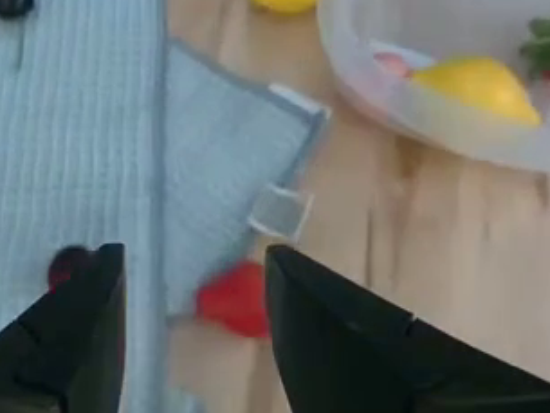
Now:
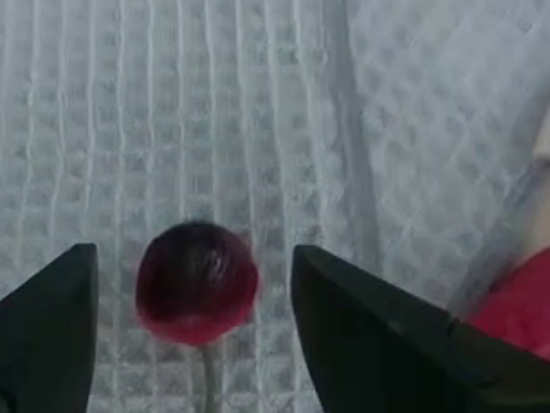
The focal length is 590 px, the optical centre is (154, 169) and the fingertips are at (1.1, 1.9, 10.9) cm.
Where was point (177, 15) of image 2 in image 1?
[80, 152]
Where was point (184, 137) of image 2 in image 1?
[78, 213]
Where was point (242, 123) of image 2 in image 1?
[106, 207]
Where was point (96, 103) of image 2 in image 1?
[36, 195]
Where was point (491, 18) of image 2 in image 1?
[233, 159]
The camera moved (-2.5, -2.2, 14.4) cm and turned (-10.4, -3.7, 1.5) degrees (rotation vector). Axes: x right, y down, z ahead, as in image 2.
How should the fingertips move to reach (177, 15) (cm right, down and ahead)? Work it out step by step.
Same point in image 1: (80, 152)
Lens distortion: small
Without the rotation = (80, 152) rotated by (10.4, 3.7, -1.5) degrees = (116, 45)
Parallax in x = 116 - 177 = -61 px
Pixels from centre = 116 - 154 = -38 px
Depth = (focal length * move right - pixels from centre * move ahead) / parallax = (590 * (-2.5) - (-38) * 14.4) / (-61) = (-1475 - (-547.2)) / (-61) = -927.8 / (-61) = 15.2 cm
Right of the camera = (x - centre x) * depth / focal length = (177 - 154) * 15.2 / 590 = 0.6 cm
Down from the camera = (y - centre y) * depth / focal length = (15 - 169) * 15.2 / 590 = -4.0 cm
Offset = (right, down, depth) - fingertips = (0.6, -4.0, 15.2) - (1.1, 1.9, 10.9) = (-0.5, -5.9, 4.3) cm
Between the fingers? no
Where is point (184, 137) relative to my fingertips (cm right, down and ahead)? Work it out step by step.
Same point in image 1: (78, 213)
Lens distortion: small
Without the rotation = (78, 213) rotated by (10.4, 3.7, -1.5) degrees = (116, 107)
Parallax in x = 116 - 184 = -68 px
Pixels from centre = 116 - 154 = -38 px
Depth = (focal length * move right - pixels from centre * move ahead) / parallax = (590 * (-2.5) - (-38) * 14.4) / (-68) = (-1475 - (-547.2)) / (-68) = -927.8 / (-68) = 13.6 cm
Right of the camera = (x - centre x) * depth / focal length = (184 - 154) * 13.6 / 590 = 0.7 cm
Down from the camera = (y - centre y) * depth / focal length = (137 - 169) * 13.6 / 590 = -0.7 cm
Offset = (right, down, depth) - fingertips = (0.7, -0.7, 13.6) - (1.1, 1.9, 10.9) = (-0.4, -2.6, 2.7) cm
Between the fingers? no
